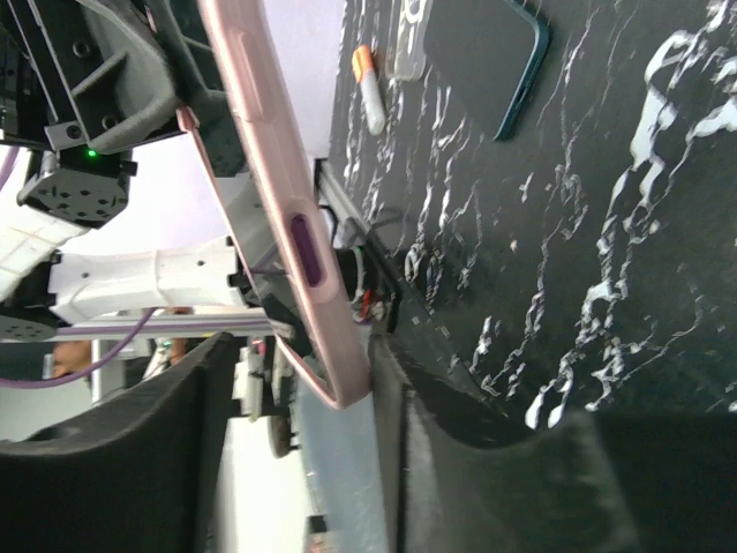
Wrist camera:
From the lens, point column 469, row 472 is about 5.2 cm away.
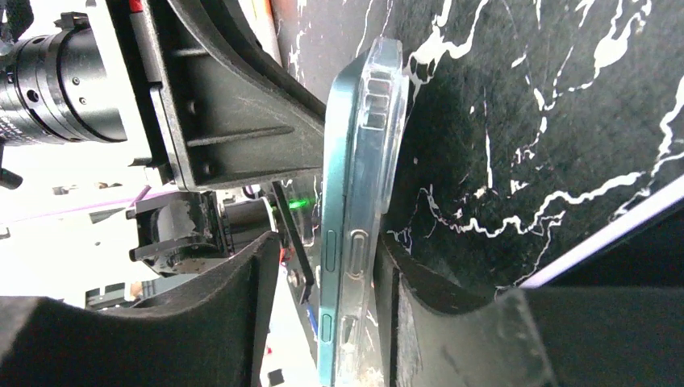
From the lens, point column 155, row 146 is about 16.1 cm away.
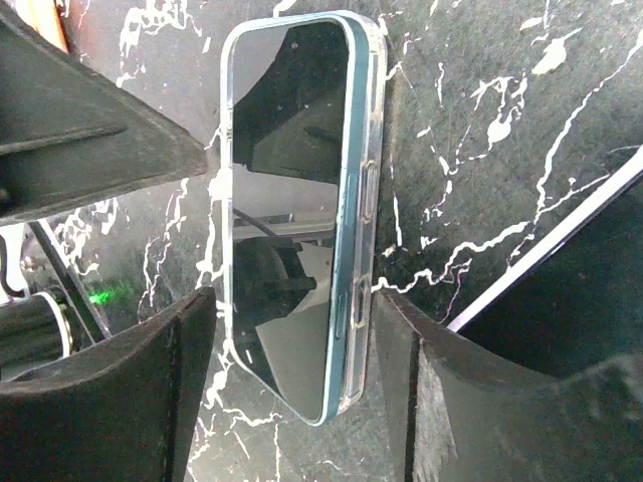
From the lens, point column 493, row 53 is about 12.4 cm away.
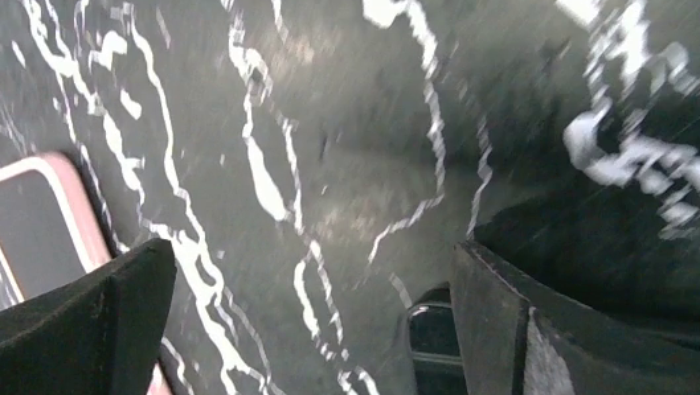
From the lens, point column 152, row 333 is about 13.2 cm away.
